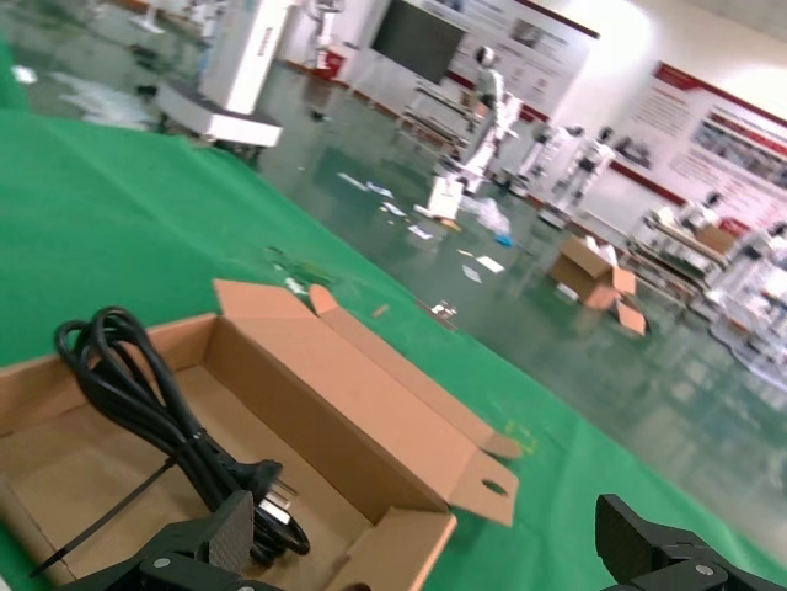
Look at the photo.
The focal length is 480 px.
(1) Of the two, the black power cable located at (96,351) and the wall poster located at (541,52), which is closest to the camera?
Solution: the black power cable
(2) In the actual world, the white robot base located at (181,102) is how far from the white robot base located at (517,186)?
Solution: 174.9 inches
